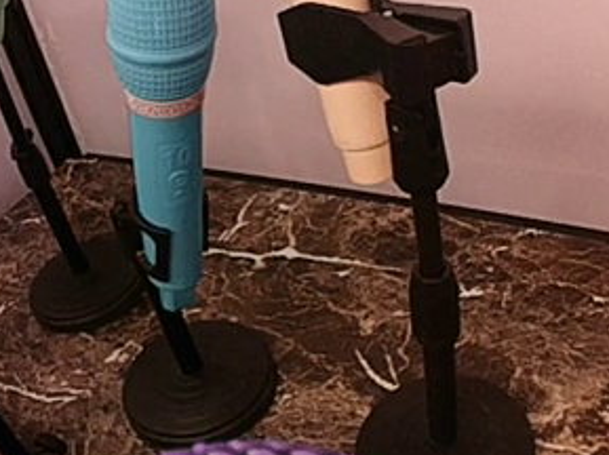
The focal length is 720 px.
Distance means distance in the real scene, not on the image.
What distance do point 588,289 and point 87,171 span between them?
0.55m

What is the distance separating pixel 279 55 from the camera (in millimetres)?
637

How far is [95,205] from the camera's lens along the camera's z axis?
2.418ft

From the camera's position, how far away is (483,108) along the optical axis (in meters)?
0.57

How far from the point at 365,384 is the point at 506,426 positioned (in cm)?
10.7

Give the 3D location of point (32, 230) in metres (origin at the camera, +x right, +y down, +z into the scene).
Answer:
(-0.284, 0.002, 0.720)

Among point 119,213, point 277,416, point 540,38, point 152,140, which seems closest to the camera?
point 152,140

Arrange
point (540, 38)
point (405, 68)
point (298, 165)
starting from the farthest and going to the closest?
point (298, 165) → point (540, 38) → point (405, 68)

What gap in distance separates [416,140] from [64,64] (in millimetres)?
620

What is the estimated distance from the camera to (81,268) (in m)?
0.60

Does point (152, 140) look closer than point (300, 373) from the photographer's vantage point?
Yes

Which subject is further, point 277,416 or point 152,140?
point 277,416

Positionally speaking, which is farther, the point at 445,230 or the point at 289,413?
the point at 445,230

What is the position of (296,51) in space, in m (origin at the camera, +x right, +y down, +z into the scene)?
(-0.003, -0.073, 0.296)

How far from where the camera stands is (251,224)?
651 mm

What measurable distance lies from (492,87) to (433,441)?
28.7 centimetres

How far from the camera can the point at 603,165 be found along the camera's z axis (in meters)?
0.55

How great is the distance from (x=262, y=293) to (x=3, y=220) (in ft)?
1.15

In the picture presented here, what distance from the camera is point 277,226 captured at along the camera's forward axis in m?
0.64

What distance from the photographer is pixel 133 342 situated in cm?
55.5

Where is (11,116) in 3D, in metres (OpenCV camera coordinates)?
(-0.221, -0.085, 0.512)

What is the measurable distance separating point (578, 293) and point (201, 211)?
0.977ft

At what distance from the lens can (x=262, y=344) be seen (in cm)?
50.8
